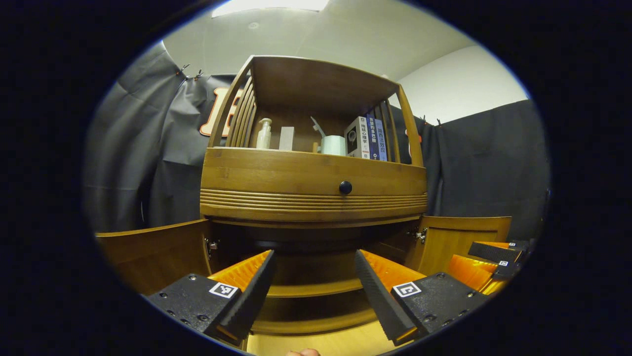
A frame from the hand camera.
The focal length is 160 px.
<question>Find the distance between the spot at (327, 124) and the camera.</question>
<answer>0.740 m.</answer>
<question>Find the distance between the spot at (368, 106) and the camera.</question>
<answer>0.659 m.</answer>
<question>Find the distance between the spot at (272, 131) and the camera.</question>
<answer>0.662 m.</answer>
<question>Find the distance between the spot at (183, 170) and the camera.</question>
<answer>0.508 m.</answer>
